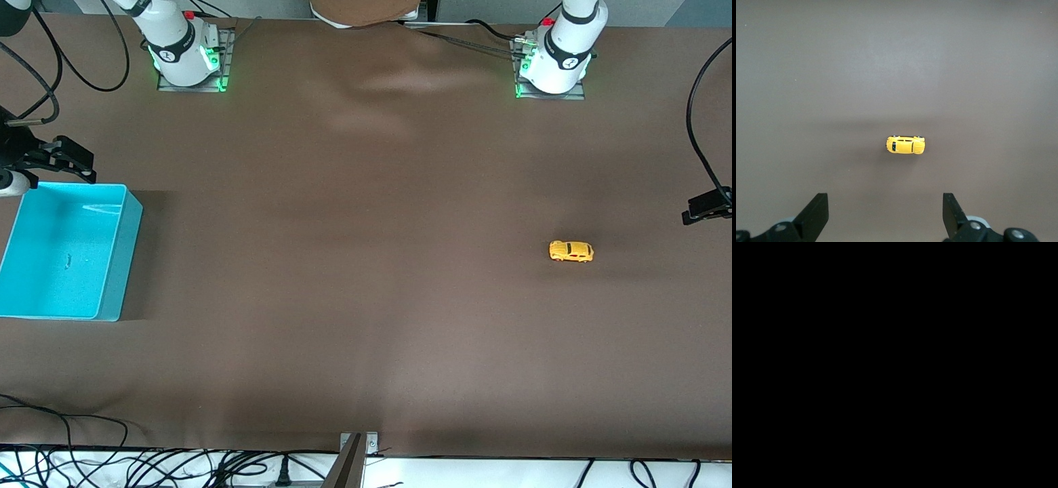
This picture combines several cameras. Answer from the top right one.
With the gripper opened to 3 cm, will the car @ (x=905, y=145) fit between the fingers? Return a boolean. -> False
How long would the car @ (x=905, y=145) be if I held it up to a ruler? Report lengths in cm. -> Approximately 10.5 cm.
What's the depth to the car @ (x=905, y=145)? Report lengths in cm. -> Approximately 51.8 cm.
